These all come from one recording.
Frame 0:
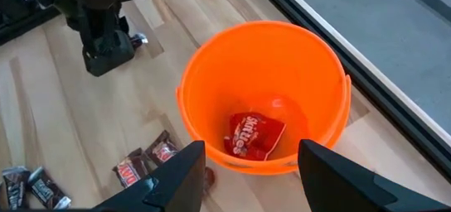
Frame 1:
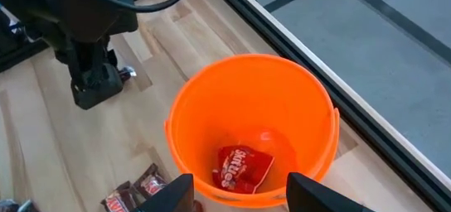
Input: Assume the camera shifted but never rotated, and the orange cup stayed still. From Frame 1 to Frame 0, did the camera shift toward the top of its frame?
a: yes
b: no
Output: b
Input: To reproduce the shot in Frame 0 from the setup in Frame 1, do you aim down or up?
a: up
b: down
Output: b
